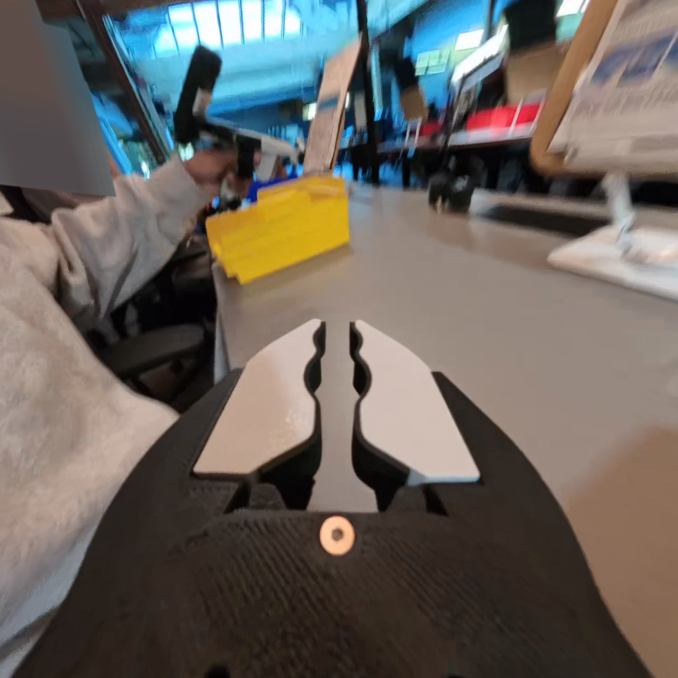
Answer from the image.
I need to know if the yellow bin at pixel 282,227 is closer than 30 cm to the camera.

nope

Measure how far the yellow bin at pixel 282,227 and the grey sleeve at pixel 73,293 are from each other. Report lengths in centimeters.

34.7

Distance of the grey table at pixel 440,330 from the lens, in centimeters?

34.9

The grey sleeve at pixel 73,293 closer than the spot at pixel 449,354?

nope

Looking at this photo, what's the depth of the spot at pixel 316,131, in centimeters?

128.3

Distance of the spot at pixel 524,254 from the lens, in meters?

0.465

